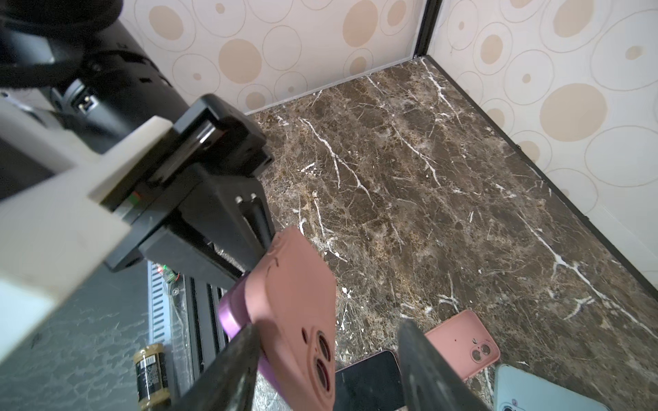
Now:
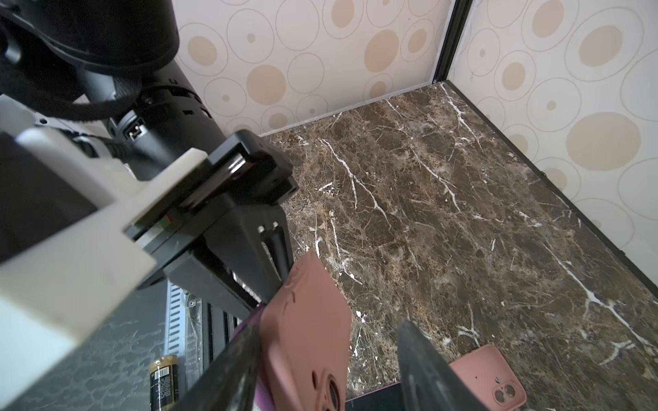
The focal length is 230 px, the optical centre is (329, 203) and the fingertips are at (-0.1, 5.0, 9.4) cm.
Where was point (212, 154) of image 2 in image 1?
[177, 122]
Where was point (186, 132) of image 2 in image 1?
[145, 102]
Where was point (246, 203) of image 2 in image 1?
[221, 174]
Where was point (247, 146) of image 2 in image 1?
[216, 112]
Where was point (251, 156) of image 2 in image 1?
[220, 123]
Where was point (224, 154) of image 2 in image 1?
[191, 122]
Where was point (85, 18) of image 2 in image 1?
out of view
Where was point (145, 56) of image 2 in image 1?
[82, 13]
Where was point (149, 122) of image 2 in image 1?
[100, 91]
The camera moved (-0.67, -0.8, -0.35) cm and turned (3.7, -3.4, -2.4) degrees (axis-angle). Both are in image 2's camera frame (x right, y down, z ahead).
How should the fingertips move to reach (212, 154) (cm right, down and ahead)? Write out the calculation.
Same point in image 1: (177, 122)
Lens distortion: small, but non-square pixels can throw off triangulation
Depth by eye ≈ 11.4 cm
Right of the camera = (x − centre x) × depth / focal length = (212 − 329) × 11.4 / 230 = -5.8 cm
Down from the camera = (y − centre y) × depth / focal length = (154 − 203) × 11.4 / 230 = -2.4 cm
Offset = (right, down, depth) − fingertips = (-5.8, -2.4, 11.4) − (-0.1, 5.0, 9.4) = (-5.7, -7.4, 2.0) cm
Would closing now pinch that exact spot? no
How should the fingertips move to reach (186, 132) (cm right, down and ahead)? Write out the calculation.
Same point in image 1: (145, 102)
Lens distortion: small, but non-square pixels can throw off triangulation
Depth by eye ≈ 13.3 cm
Right of the camera ≈ -8.3 cm
Down from the camera ≈ -3.9 cm
Offset = (right, down, depth) − fingertips = (-8.3, -3.9, 13.3) − (-0.1, 5.0, 9.4) = (-8.2, -8.9, 3.9) cm
Would closing now pinch that exact spot? no
